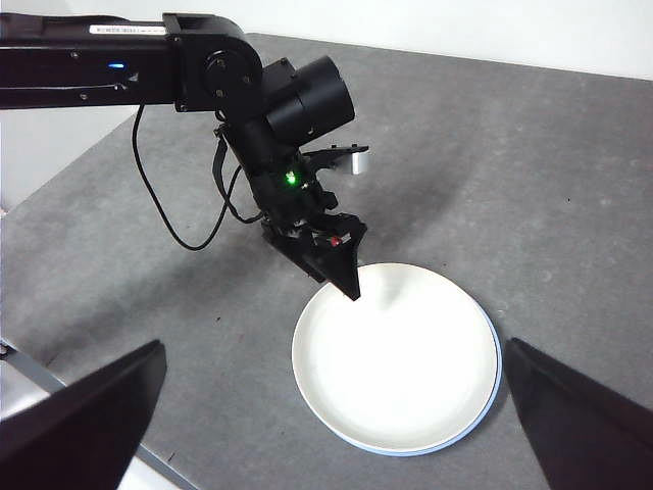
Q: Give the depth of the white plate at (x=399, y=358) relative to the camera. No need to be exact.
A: 48 cm
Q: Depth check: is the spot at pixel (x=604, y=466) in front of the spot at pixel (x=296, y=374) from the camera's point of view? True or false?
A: true
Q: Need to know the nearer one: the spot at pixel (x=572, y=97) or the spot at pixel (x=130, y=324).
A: the spot at pixel (x=130, y=324)
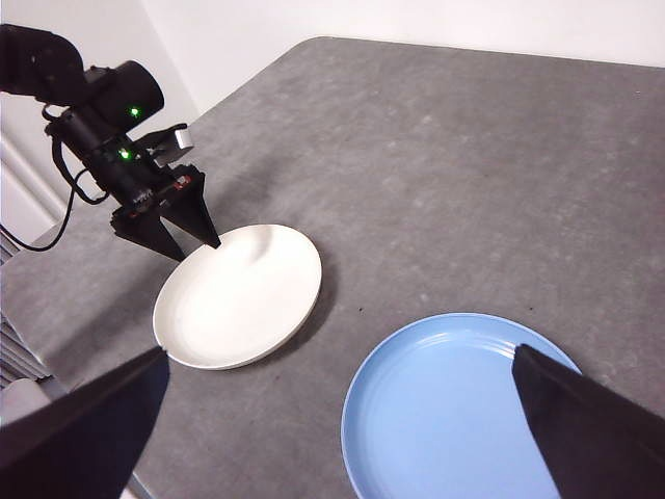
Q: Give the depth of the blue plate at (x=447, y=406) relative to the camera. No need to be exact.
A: 40 cm
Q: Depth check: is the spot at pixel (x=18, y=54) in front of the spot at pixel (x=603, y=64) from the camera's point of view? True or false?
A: true
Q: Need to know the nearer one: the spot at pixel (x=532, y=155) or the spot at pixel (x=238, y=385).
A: the spot at pixel (x=238, y=385)
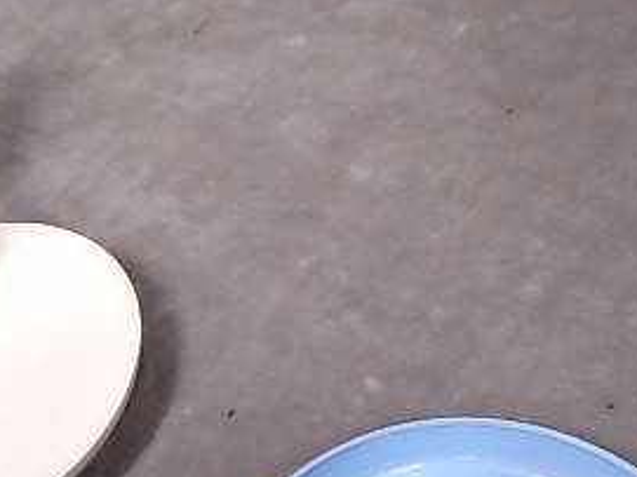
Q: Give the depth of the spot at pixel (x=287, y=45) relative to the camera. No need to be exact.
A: 68 cm
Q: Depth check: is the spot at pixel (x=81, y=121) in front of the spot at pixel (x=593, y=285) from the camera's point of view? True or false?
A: false
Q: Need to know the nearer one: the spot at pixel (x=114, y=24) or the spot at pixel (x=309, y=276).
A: the spot at pixel (x=309, y=276)
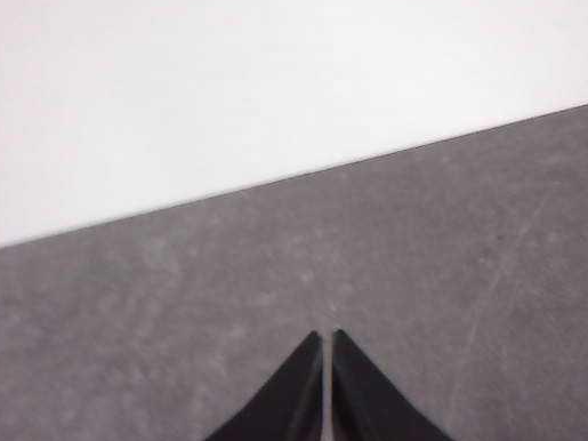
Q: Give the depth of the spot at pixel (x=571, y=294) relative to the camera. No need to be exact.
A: 38 cm
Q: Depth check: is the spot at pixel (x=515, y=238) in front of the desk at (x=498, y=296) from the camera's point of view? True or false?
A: false
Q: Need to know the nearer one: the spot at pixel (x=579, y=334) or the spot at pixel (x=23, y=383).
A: the spot at pixel (x=579, y=334)
